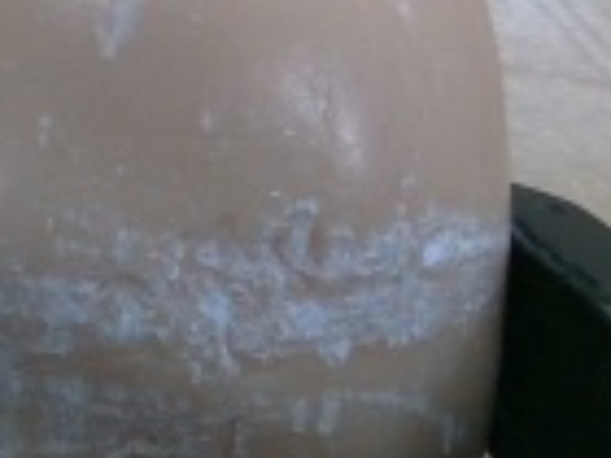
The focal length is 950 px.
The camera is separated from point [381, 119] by 7.3 cm.
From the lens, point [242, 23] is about 6.8 cm away.
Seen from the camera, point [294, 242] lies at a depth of 7.2 cm.
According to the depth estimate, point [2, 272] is 7.0 cm from the camera.
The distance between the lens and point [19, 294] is 7.0 cm.
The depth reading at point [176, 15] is 6.7 cm.
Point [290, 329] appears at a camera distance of 7.3 cm.
